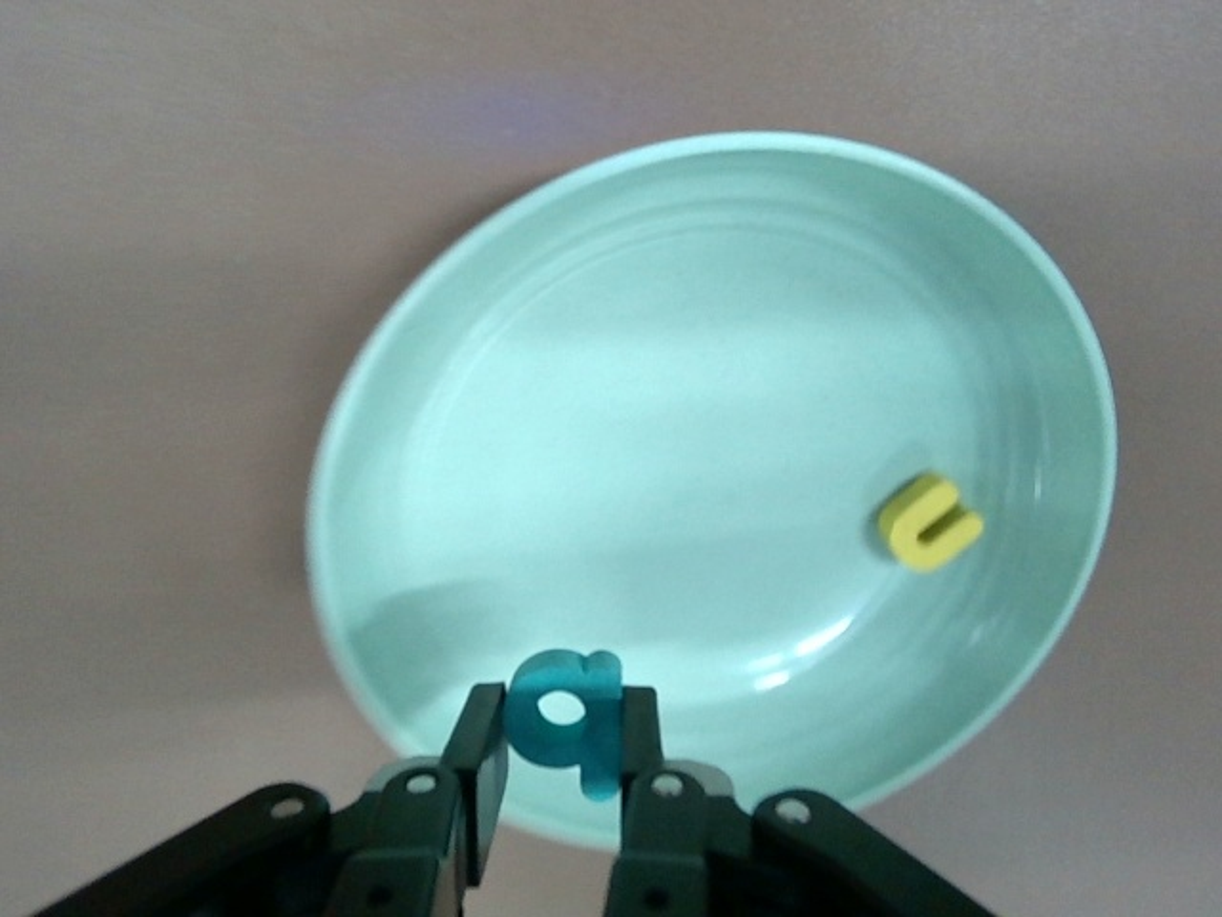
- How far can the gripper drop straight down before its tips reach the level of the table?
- 5.2 centimeters
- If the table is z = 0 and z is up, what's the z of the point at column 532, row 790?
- 2.1 centimeters
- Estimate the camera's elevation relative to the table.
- 17.8 centimeters
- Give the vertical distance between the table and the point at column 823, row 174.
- 1.8 centimeters
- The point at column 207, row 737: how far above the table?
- 0.0 centimeters
